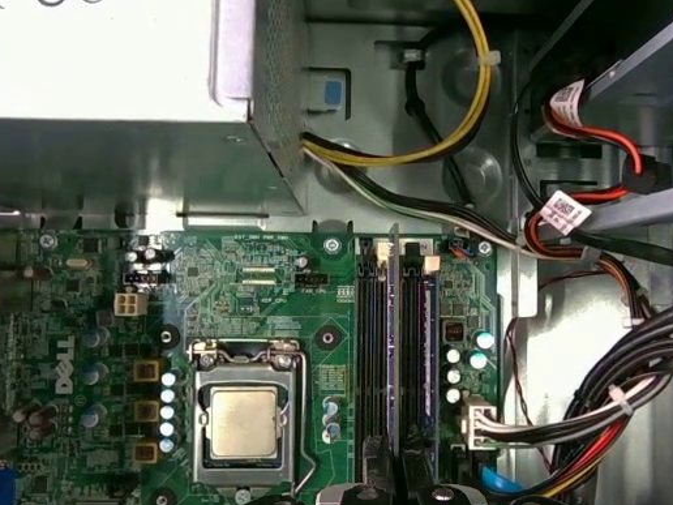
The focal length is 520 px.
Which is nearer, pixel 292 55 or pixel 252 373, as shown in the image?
pixel 292 55

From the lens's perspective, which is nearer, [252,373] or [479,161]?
[252,373]

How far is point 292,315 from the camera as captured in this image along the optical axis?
0.24 meters

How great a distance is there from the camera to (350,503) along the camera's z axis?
0.10 metres

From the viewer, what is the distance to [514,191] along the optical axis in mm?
254

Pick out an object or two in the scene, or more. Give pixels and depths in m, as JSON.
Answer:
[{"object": "green motherboard", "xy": [249, 295], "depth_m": 0.245}, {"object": "processor socket", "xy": [245, 423], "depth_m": 0.236}]

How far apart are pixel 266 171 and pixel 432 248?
4.48 inches

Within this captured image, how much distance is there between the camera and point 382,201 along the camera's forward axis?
0.781ft

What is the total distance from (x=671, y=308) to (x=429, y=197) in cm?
11.7

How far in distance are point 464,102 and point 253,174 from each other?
14.8 centimetres

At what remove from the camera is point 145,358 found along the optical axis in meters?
0.24

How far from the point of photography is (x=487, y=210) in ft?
0.84

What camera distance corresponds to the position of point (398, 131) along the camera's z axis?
26.0cm

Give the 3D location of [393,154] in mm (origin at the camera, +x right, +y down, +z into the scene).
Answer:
(29, -49, 259)

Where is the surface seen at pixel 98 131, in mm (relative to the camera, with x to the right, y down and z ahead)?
(-51, -26, 114)

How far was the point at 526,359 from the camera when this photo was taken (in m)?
0.25

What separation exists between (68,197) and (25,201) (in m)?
0.03

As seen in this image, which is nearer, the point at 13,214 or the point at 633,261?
the point at 633,261
